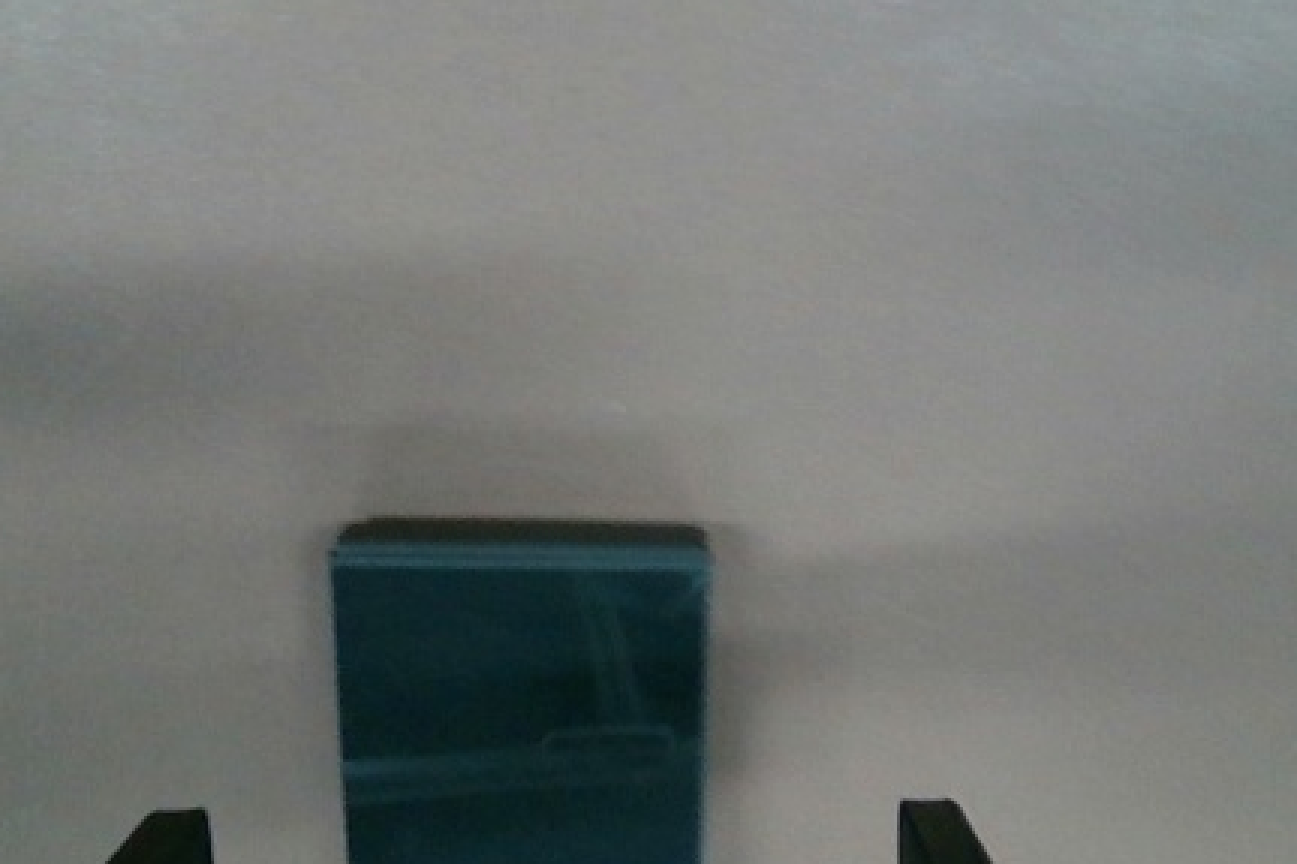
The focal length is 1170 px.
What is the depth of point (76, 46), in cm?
20.8
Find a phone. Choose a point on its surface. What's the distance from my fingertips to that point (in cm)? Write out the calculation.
Where the fingertips would meet: pixel (556, 826), depth ~ 16.4 cm
Phone: pixel (525, 727), depth ~ 21.7 cm
Ahead = object depth - fingertip depth = 21.7 - 16.4 = 5.3 cm
Right of the fingertips ~ -0.9 cm
Down from the fingertips ~ 0.1 cm
Straight-line distance = sqrt(ahead**2 + right**2 + down**2) = sqrt(5.3**2 + (-0.9)**2 + 0.1**2) = 5.4 cm
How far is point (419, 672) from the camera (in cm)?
21.5
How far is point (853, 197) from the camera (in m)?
0.211
